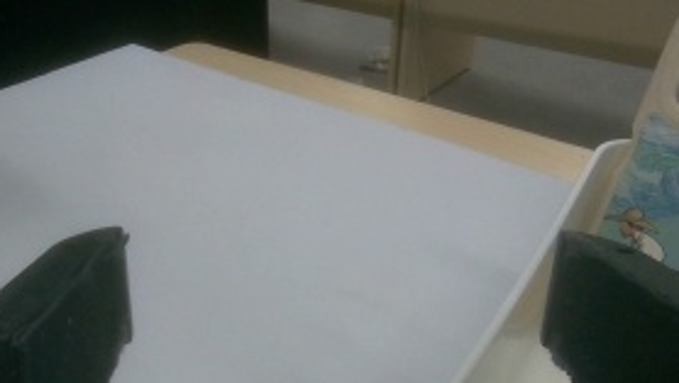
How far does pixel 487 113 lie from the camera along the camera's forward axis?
201.3 cm

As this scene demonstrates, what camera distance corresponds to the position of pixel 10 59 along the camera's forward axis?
98.8cm

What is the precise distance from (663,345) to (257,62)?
24.95 inches

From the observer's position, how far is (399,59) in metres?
1.918

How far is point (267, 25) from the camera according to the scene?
153.9 centimetres

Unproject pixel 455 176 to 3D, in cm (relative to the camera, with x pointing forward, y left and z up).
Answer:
(41.7, -8.7, 1.1)

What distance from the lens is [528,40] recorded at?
165.3cm

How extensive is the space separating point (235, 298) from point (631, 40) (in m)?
1.528

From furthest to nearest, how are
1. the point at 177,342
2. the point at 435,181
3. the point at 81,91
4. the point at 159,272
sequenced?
1. the point at 81,91
2. the point at 435,181
3. the point at 159,272
4. the point at 177,342

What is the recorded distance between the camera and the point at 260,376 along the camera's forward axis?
0.839 ft

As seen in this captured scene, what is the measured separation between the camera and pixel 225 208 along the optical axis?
0.376 m

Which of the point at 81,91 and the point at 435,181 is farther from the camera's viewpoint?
the point at 81,91

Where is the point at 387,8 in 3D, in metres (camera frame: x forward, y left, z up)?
(1.852, -0.155, 0.618)

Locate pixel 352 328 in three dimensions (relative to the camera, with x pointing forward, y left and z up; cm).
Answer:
(28.5, -0.7, -7.4)

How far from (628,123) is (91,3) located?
5.775 ft

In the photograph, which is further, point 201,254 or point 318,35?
point 318,35

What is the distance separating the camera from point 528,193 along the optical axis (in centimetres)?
39.9

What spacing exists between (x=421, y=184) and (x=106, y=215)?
0.232m

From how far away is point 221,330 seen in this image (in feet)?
0.918

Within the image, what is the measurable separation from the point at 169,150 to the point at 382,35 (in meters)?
2.336

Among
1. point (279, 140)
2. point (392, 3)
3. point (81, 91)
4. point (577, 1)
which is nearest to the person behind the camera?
point (279, 140)

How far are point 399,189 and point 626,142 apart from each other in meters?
0.171

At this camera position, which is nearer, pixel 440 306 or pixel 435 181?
pixel 440 306
